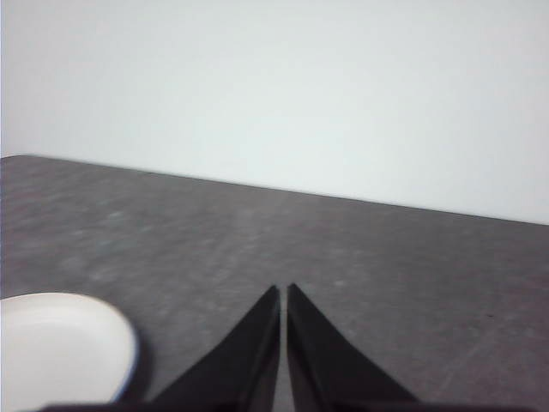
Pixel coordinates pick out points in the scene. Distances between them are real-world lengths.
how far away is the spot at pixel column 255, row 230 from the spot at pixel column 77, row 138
51.0 centimetres
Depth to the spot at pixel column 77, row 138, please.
87.7 centimetres
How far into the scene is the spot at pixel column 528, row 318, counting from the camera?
48.2 centimetres
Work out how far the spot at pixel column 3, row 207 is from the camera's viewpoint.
69.5 centimetres
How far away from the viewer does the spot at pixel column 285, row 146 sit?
76.1 centimetres
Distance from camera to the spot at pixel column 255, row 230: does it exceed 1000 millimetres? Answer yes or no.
No
